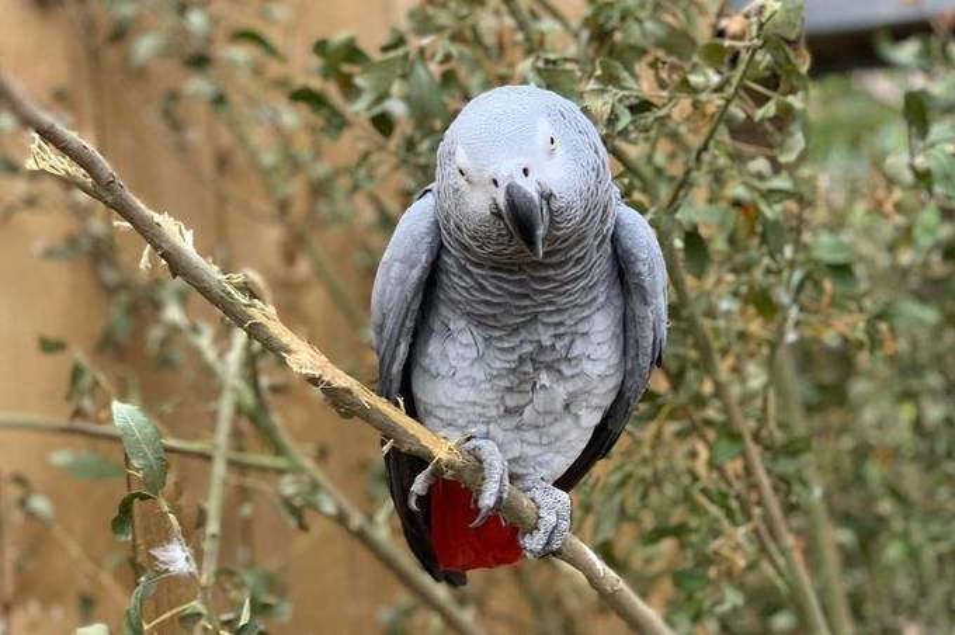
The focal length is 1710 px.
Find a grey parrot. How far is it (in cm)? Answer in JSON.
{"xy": [514, 322], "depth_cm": 88.4}
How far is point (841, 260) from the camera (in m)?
1.025
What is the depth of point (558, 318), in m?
0.886
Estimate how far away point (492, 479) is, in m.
0.853
